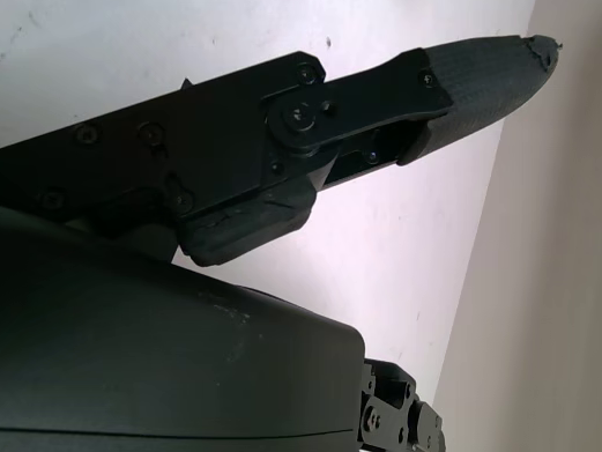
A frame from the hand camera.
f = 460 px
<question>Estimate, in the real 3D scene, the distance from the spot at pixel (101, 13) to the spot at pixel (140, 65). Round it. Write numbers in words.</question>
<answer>Two centimetres.</answer>
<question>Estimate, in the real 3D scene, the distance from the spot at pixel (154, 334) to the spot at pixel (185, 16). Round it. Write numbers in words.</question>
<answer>Thirteen centimetres.</answer>
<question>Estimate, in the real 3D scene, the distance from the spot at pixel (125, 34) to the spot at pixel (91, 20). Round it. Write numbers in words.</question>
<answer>One centimetre.</answer>
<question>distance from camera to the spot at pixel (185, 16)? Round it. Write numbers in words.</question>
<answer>Sixteen centimetres.</answer>
